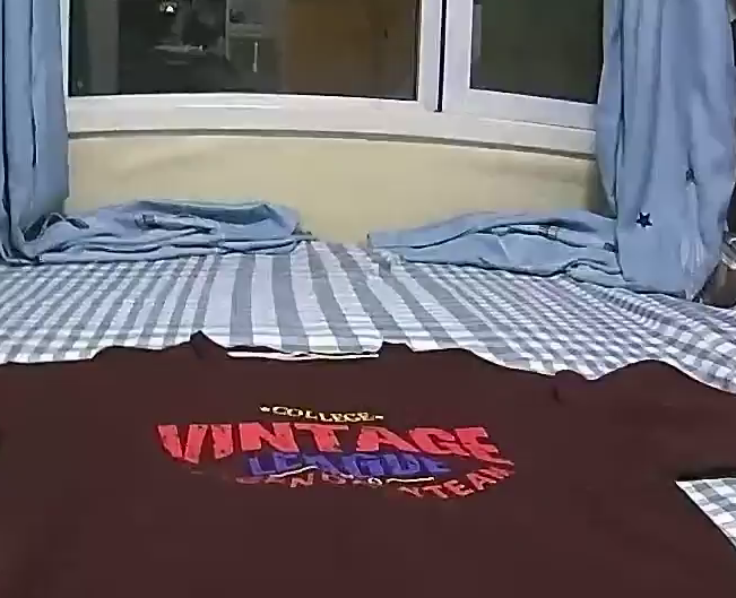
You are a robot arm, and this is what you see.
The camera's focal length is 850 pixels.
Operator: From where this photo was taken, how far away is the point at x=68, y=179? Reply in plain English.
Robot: Looks like 63.3 inches.
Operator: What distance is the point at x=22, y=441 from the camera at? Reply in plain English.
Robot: That's 21.2 inches.
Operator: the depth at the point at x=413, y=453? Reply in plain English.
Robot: Estimated at 23.8 inches.
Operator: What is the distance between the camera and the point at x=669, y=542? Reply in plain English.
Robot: It's roughly 19.6 inches from the lens.
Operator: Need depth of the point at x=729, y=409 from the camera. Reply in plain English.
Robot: Roughly 29.1 inches.
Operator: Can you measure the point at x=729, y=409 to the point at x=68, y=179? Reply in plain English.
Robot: Roughly 51.9 inches in a straight line.
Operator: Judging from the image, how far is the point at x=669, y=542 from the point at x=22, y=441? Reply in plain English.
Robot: My estimate is 17.3 inches.
